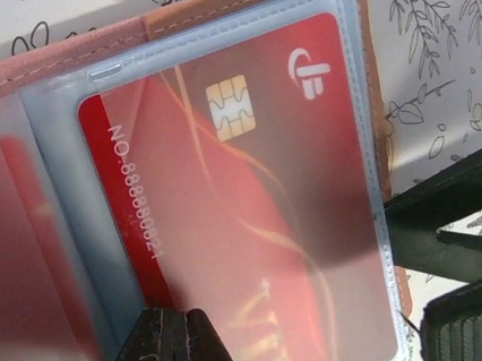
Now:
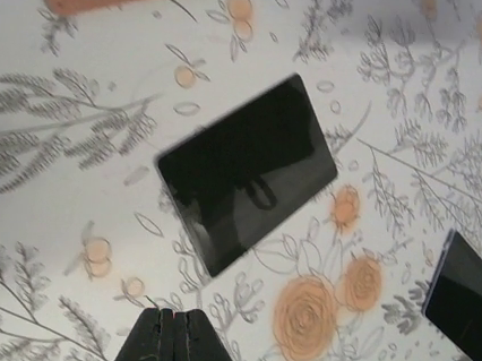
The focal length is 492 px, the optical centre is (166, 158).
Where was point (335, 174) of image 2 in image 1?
out of view
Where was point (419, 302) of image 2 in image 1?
out of view
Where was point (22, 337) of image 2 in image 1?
out of view
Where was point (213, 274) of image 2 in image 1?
out of view
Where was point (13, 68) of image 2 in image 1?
out of view
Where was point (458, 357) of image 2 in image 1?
out of view
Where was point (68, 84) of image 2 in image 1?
out of view
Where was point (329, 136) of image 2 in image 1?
out of view
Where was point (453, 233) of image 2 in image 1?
out of view
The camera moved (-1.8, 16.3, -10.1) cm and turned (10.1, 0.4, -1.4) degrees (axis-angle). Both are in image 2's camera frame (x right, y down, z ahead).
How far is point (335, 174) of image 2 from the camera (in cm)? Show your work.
Same point in image 1: out of view, so can't triangulate
Estimated depth: about 23.1 cm
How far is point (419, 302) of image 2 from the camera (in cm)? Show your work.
Same point in image 1: out of view, so can't triangulate
Estimated depth: about 26.2 cm
